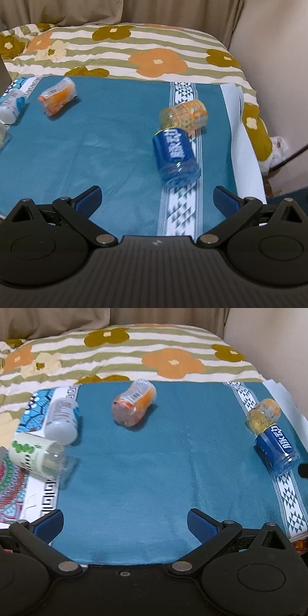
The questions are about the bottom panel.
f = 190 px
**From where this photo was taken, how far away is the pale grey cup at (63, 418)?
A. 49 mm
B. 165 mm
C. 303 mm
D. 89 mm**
C

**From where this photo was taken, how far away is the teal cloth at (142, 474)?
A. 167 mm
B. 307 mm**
B

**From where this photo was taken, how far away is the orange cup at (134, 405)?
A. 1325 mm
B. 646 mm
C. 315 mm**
C

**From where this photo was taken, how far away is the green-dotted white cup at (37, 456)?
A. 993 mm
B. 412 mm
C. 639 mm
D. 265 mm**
D

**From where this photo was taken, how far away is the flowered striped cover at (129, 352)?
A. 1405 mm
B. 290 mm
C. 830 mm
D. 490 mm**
C

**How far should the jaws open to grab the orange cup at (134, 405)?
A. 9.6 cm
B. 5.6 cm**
B

